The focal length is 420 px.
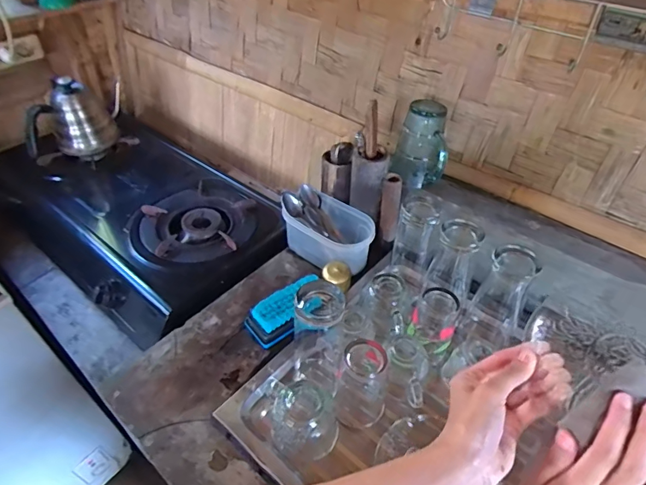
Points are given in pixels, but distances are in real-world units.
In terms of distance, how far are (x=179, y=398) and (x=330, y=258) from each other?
0.300 metres

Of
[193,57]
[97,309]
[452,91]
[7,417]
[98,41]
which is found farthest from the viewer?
[98,41]

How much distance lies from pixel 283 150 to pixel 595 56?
0.606 m

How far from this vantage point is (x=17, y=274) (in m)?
0.866

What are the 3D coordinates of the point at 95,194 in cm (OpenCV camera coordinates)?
(-61.1, -12.9, 111.9)

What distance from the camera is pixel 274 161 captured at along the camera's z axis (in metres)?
0.990

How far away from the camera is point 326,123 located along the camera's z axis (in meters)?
0.857

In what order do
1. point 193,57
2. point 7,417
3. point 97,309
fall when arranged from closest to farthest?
point 97,309 < point 7,417 < point 193,57

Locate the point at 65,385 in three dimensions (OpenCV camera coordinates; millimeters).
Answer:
(-591, 328, 964)

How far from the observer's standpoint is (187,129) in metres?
1.181

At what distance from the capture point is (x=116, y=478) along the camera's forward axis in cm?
127.8

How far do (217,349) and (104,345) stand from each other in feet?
0.877

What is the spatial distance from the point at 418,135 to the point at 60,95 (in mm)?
796

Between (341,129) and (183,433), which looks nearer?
(183,433)

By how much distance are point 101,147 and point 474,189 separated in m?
0.849

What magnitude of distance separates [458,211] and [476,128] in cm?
14.1

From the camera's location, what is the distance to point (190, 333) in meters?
0.627

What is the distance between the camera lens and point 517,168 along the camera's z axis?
670 millimetres

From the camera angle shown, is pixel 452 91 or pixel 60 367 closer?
pixel 452 91

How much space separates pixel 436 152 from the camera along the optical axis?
0.669 meters

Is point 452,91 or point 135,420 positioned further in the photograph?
point 452,91

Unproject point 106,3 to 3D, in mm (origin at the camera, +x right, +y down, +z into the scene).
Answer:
(-589, -649, 1127)

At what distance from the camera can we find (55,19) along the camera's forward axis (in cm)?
103.5
